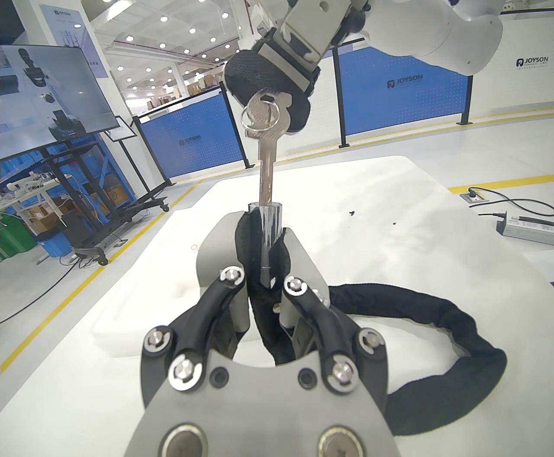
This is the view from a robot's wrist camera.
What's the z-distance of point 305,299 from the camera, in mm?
I'd estimate 82 millimeters.
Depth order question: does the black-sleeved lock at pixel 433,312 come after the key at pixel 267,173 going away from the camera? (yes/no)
yes
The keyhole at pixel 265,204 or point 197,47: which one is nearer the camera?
It's the keyhole at pixel 265,204.
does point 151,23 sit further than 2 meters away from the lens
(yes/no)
yes
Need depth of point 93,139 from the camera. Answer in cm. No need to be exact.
I'd estimate 237 centimeters.
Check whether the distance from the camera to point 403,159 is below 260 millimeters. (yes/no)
no
